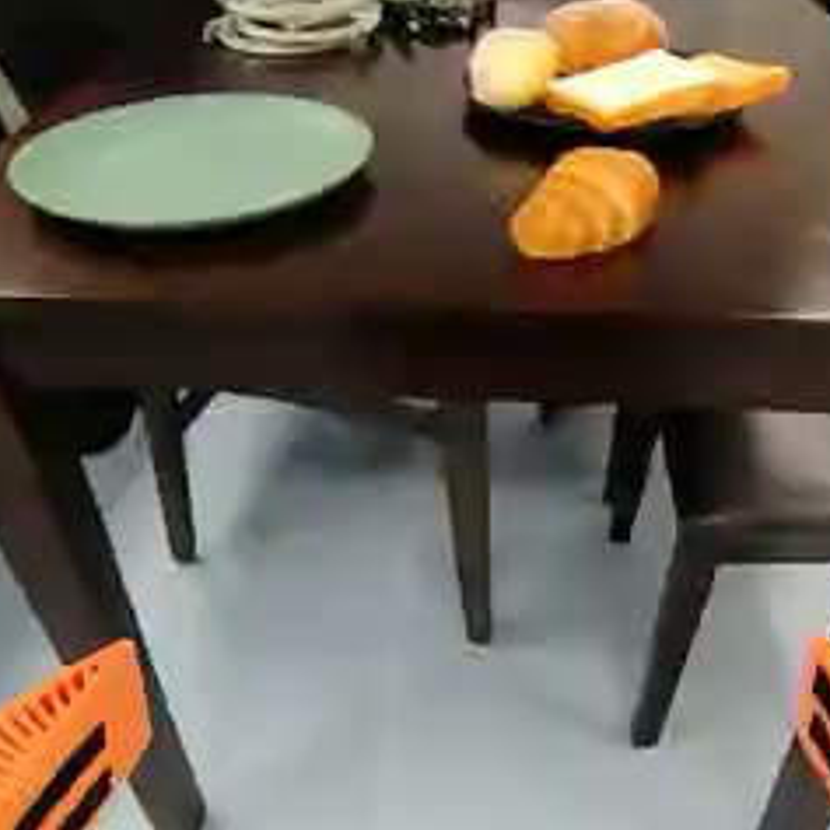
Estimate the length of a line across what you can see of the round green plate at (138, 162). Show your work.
Actual size ≈ 25.6 cm
Endpoints: (12, 162), (365, 162)
Size in the image = 365 - 12 = 353 px
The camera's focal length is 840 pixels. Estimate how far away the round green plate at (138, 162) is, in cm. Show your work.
Distance = focal length × actual size / size in the image = 840 × 25.6 / 353 = 60.9 cm
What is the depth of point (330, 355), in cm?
51.0
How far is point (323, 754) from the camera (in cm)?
106.9
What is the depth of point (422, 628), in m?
1.222
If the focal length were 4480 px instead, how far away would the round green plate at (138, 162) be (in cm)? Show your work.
Distance = focal length × actual size / size in the image = 4480 × 25.6 / 353 = 324.9 cm
